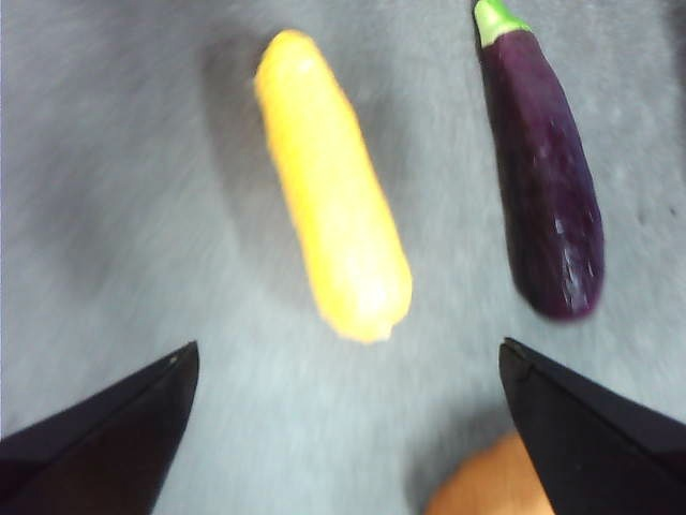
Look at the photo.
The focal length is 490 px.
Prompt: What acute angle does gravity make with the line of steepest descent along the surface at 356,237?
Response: 87°

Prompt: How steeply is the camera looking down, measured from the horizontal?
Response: 74°

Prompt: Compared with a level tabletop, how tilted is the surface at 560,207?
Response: 23°

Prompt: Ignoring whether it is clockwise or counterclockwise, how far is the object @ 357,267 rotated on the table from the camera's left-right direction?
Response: 71°

